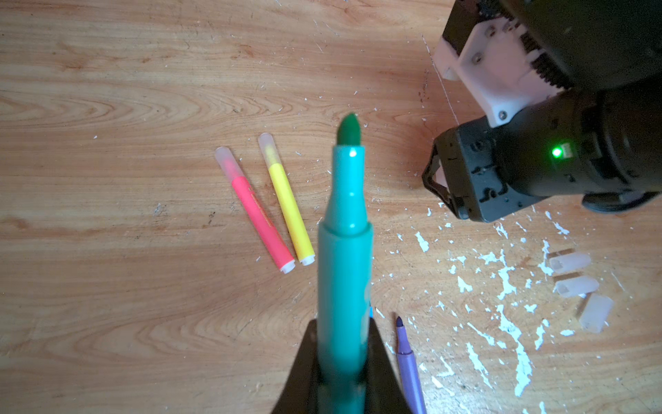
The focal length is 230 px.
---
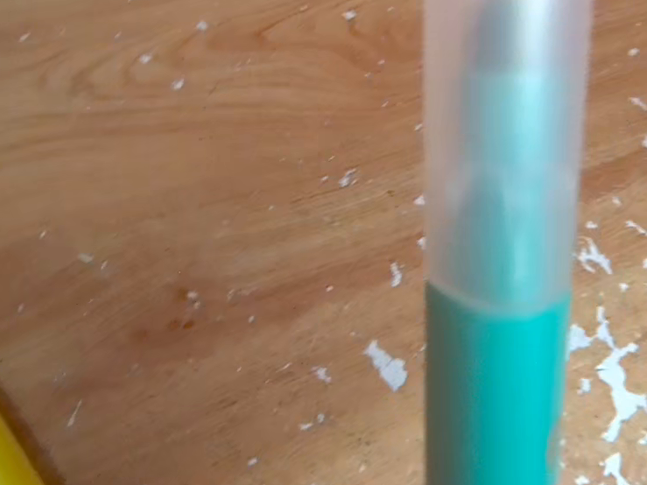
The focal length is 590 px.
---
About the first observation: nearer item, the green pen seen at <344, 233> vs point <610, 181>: the green pen seen at <344, 233>
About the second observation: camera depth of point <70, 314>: 9.9in
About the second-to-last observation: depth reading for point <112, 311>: 7.5in
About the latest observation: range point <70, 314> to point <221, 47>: 4.6in
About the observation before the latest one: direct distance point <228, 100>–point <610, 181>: 12.5in
